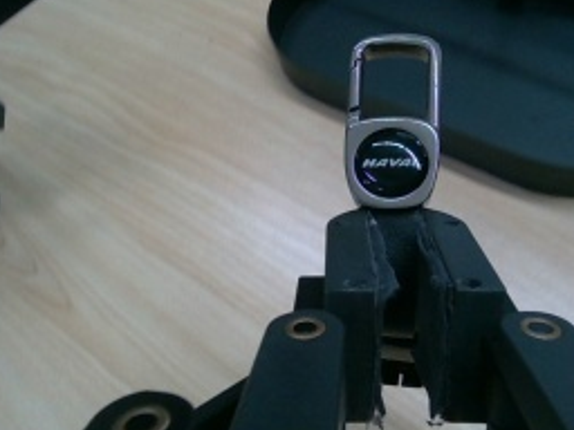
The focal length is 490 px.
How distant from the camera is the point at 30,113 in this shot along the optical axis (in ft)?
1.372

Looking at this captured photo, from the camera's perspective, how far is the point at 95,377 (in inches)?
11.16

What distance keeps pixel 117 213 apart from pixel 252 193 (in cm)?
9.3

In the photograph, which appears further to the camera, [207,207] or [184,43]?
[184,43]

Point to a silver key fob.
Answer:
(391,144)

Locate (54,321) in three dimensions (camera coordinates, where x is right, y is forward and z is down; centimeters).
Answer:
(-13.7, 31.0, 6.4)

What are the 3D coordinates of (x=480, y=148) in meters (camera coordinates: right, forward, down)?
(0.110, 0.265, -0.038)

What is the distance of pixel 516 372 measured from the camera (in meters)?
0.062

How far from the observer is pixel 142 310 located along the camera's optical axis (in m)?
0.298

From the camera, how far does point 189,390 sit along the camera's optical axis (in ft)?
0.869

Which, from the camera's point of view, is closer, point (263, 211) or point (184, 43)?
point (263, 211)

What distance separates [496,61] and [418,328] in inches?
11.24

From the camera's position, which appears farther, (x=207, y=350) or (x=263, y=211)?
(x=263, y=211)

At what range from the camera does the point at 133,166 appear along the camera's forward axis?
14.12 inches

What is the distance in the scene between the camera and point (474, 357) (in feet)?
0.247

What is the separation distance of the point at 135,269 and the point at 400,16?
26.4cm

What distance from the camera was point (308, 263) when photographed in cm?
28.4

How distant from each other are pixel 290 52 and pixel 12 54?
261 mm
